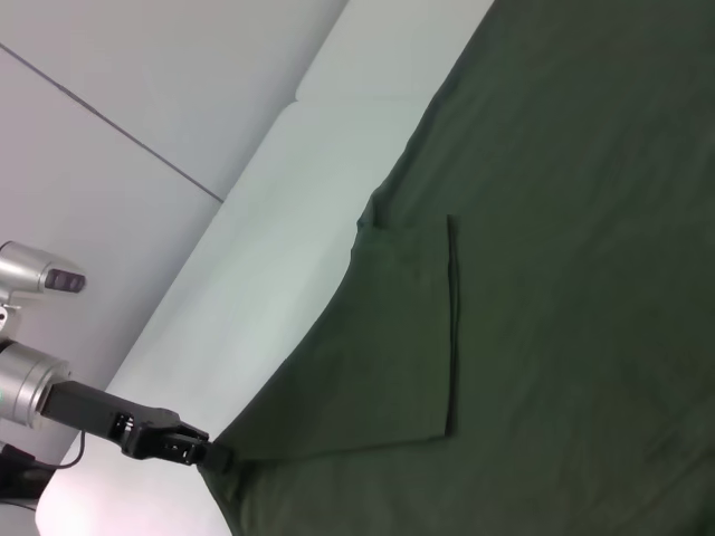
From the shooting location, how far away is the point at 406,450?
445 mm

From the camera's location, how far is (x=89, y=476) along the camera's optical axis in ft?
2.443

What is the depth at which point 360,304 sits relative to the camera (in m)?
0.548

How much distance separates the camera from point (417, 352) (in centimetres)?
48.1

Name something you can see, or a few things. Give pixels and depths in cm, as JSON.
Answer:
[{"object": "shirt", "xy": [559, 280], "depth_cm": 42.8}]

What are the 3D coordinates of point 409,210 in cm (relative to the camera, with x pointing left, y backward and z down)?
(-3.8, -57.3, -5.1)

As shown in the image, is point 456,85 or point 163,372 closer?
point 456,85

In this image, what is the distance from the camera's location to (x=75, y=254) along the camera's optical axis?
802 millimetres

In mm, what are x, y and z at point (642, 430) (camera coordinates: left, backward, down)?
(-140, -344, 81)

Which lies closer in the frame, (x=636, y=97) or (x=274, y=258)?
(x=636, y=97)

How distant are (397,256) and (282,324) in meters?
0.145

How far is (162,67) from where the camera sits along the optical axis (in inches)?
31.90

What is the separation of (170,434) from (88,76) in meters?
0.469

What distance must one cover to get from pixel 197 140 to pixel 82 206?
0.159 metres

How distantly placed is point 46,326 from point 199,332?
206 millimetres

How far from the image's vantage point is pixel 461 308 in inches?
18.69

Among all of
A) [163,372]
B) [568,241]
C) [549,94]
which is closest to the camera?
[568,241]

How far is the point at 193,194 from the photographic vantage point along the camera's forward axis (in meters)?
0.866
